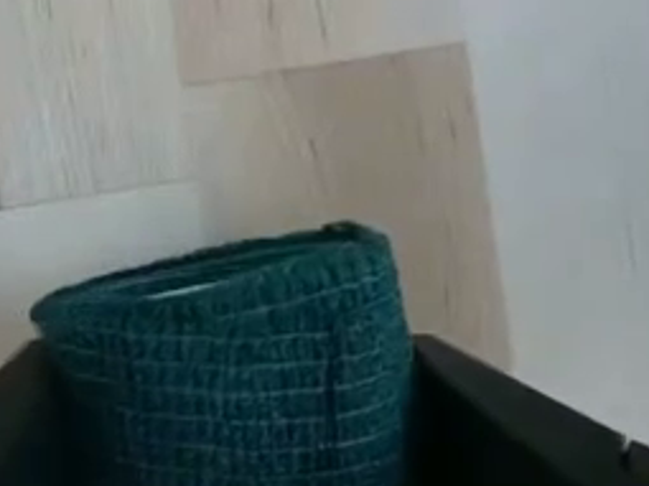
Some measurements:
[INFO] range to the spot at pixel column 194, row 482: 87 millimetres
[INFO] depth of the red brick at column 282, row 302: Not in frame
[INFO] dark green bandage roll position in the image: column 230, row 456
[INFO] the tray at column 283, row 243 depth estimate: Not in this picture
